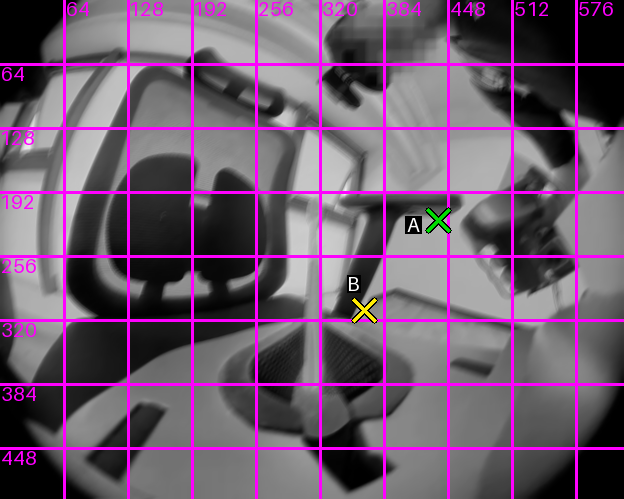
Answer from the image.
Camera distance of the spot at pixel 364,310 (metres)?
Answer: 1.5 metres
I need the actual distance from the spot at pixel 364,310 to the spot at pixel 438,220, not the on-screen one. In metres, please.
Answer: 1.6 metres
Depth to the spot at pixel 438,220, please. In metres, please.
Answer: 1.7 metres
